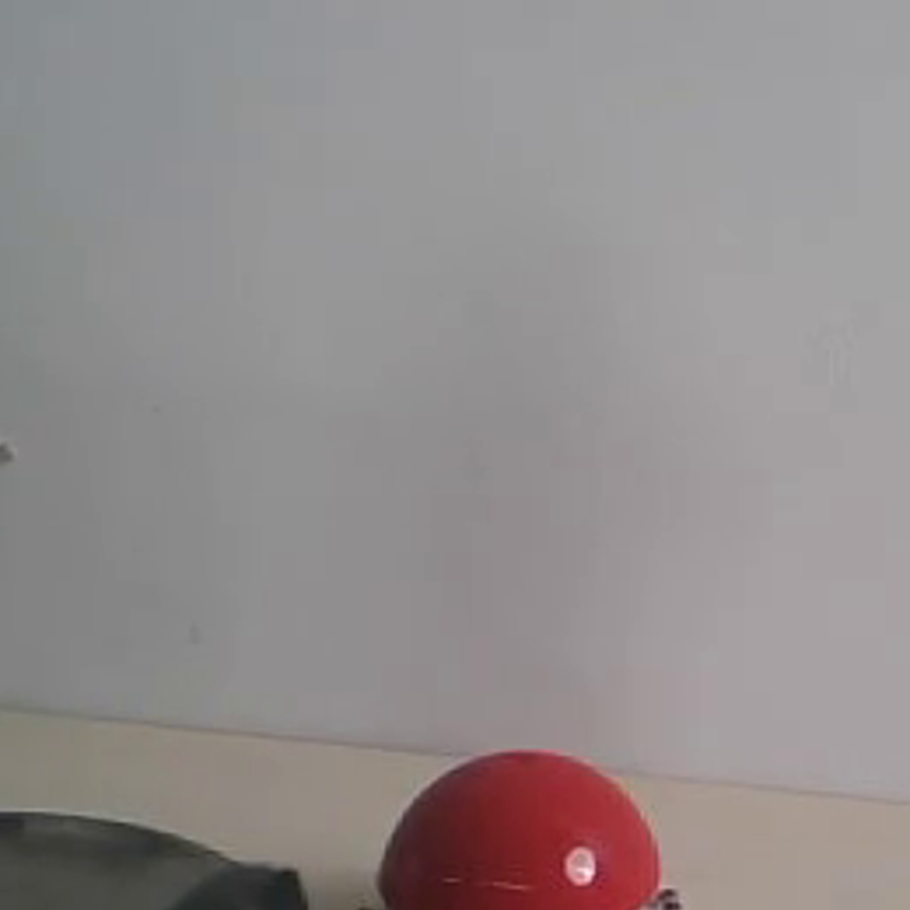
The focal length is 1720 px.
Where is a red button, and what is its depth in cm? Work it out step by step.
Location: (519, 852)
Endpoints: (386, 850), (656, 850)
Apparent size = 656 − 386 = 270 px
Actual size ≈ 8.5 cm
Depth = focal length × actual size ÷ apparent size = 1720 × 8.5 ÷ 270 = 54.1 cm
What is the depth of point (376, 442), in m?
0.710
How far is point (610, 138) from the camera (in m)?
0.653
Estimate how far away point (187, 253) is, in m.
0.702
